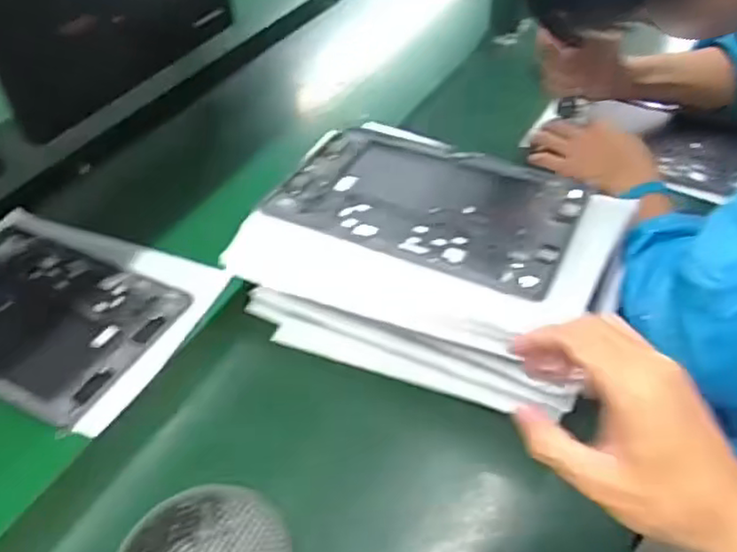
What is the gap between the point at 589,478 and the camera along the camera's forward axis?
355 millimetres

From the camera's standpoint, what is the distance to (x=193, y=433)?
1.764ft

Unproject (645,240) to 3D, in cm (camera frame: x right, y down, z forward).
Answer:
(24.2, -3.1, 58.3)

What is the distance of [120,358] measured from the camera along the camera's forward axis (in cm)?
60.1

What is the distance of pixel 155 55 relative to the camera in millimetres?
854

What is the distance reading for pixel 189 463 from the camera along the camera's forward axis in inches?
20.46

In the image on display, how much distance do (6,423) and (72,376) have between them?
0.201 ft

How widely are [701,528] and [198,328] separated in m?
0.435

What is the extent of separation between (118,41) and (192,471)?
0.527m

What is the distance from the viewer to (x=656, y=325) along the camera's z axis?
0.536m

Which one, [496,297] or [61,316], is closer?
[496,297]

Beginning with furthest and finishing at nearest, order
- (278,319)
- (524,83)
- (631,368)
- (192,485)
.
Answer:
(524,83) > (278,319) > (192,485) > (631,368)

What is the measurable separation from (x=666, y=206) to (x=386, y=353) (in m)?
0.315

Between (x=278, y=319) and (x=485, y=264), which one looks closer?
(x=485, y=264)

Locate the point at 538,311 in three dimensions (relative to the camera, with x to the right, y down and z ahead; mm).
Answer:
(127, 26, 501)

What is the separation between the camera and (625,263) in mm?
592

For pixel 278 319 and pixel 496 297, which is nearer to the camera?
pixel 496 297

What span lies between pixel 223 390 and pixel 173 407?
41 mm

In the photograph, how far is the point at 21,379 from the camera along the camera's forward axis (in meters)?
0.590

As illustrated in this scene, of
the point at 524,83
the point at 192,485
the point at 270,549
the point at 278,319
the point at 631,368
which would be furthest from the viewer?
the point at 524,83

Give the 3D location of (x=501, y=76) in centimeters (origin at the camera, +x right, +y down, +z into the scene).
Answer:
(18.4, -27.6, 92.3)

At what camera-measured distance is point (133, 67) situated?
83.9 cm
